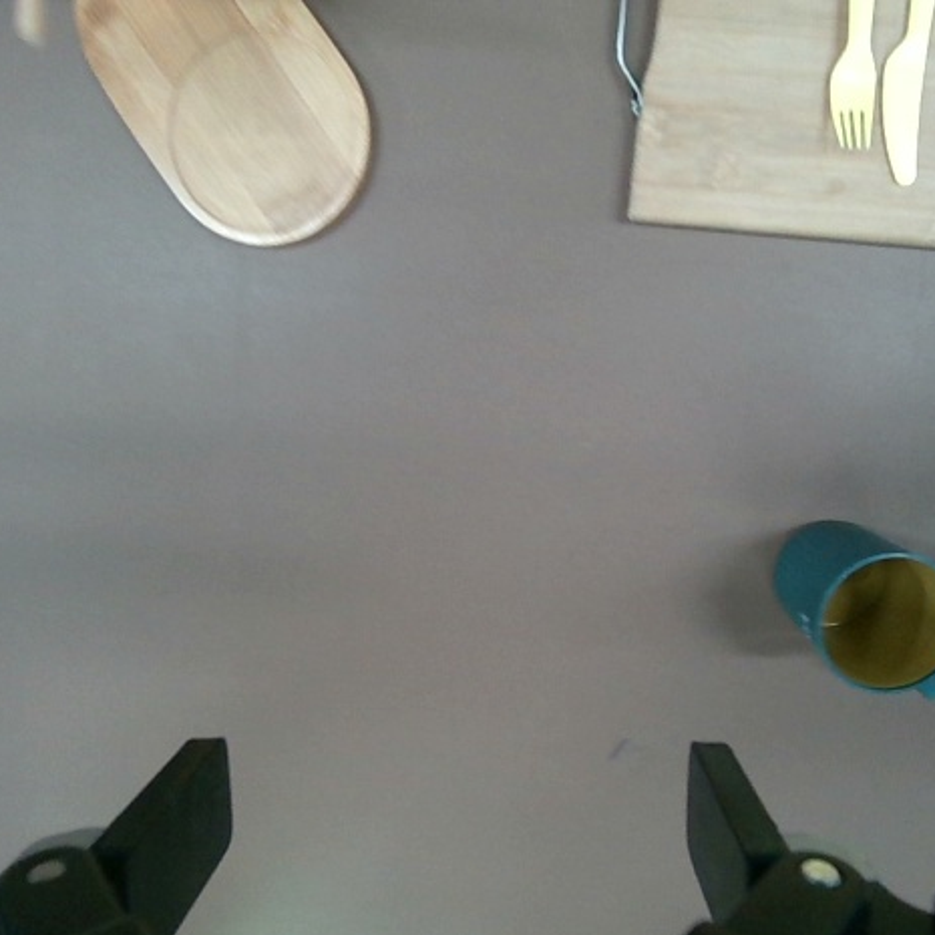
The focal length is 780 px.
How far is the cup at x=877, y=608 displaced sideways from the gripper fingers (centimeters)? Format: JSON Count right as positive.
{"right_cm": 25.4}

What is the depth value of the cup at x=877, y=608 (centimeters)? Format: JSON
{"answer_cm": 51.1}

